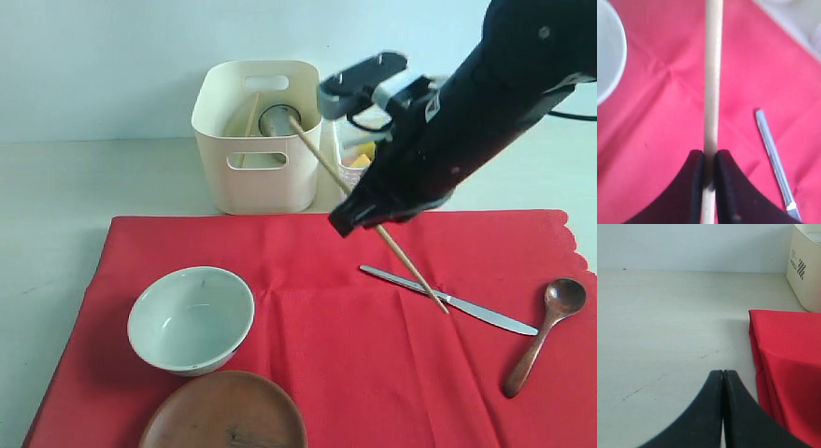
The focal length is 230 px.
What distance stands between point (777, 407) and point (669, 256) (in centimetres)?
49.3

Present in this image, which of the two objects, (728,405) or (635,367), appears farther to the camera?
(635,367)

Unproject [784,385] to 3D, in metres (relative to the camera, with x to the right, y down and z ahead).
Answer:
(0.095, 0.061, 0.286)

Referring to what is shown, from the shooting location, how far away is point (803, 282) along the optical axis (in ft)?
1.552

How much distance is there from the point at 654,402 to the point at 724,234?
44.7cm

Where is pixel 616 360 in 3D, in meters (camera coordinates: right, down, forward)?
(-0.140, 0.037, 0.363)

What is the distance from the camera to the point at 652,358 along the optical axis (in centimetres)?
36.6

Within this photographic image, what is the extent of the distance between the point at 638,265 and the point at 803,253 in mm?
424

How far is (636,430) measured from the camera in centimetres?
27.4

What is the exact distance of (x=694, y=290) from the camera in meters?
0.550

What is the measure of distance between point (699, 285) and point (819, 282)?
0.903ft

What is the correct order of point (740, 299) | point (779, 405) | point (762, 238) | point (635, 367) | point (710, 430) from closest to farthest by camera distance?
1. point (710, 430)
2. point (779, 405)
3. point (635, 367)
4. point (740, 299)
5. point (762, 238)

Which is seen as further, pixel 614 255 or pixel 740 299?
pixel 614 255

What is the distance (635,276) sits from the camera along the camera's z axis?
606 millimetres

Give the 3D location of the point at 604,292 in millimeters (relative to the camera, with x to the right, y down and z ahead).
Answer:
(-237, -100, 538)

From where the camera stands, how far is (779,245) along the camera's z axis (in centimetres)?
58.2

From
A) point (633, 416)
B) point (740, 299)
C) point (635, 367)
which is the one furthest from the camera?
point (740, 299)

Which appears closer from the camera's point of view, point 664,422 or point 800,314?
point 664,422

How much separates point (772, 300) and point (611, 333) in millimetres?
336

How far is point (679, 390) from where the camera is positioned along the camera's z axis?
1.040 ft

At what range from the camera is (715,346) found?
0.387 m

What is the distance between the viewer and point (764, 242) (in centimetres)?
57.9

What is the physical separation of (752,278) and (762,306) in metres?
0.147
